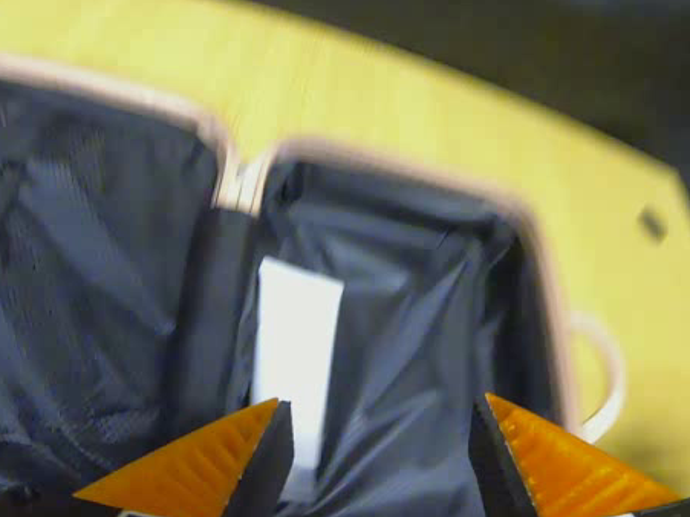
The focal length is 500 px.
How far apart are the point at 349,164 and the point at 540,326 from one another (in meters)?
0.191

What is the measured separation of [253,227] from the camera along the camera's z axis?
26.4cm

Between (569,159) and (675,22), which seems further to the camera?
(569,159)

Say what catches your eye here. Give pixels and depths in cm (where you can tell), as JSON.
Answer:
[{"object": "suitcase", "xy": [34, 308]}, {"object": "wooden table", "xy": [369, 92], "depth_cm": 45.7}]

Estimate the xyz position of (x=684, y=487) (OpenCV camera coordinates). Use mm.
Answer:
(345, 295, 368)

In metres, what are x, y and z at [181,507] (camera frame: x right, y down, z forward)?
(-0.036, 0.062, 0.088)

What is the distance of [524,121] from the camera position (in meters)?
0.536

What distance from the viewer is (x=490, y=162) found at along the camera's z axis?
1.571 ft

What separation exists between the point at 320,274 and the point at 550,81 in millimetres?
399

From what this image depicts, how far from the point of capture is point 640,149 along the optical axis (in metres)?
0.597

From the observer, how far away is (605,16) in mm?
394

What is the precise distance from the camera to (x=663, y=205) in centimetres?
58.9

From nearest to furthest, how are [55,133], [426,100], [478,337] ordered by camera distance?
[55,133]
[478,337]
[426,100]

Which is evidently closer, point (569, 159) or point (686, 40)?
point (686, 40)

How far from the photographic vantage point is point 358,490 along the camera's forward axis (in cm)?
26.2

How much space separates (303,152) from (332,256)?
0.085 m

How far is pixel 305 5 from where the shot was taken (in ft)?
1.414

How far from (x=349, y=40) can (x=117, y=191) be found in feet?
1.127
